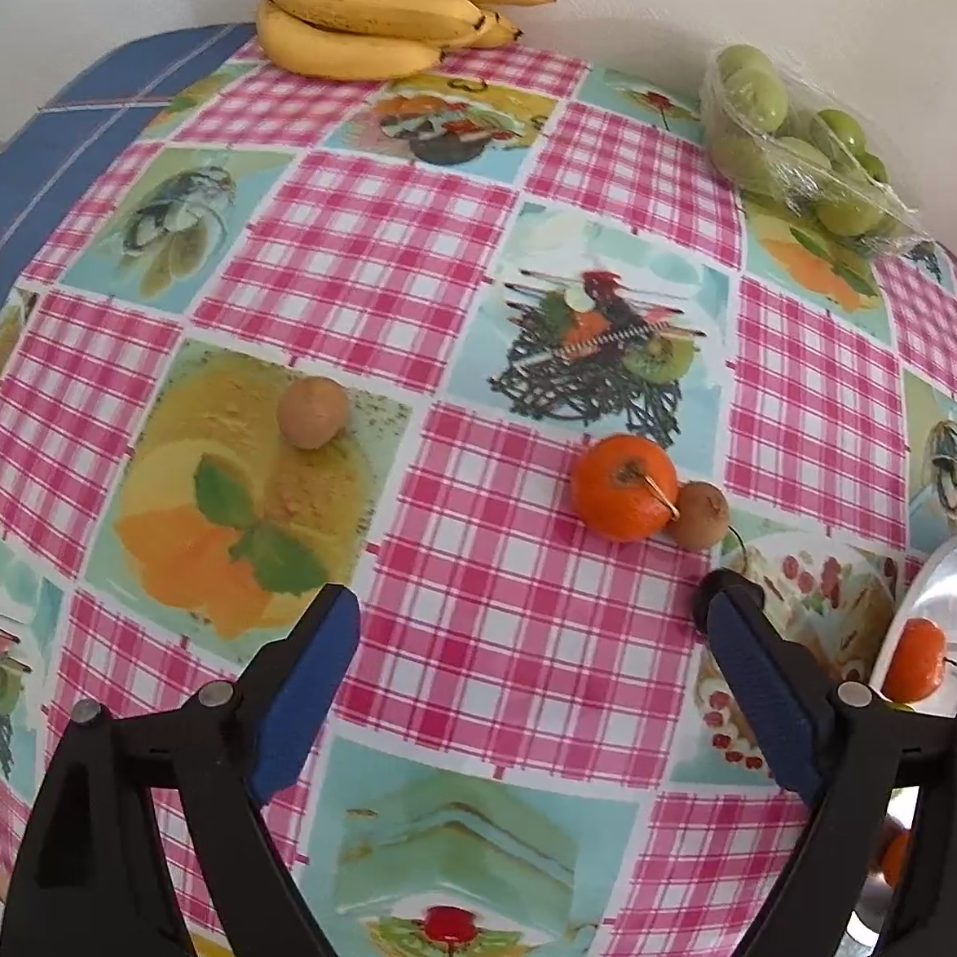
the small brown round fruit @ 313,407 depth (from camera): 6 in.
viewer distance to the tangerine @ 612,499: 6 in.
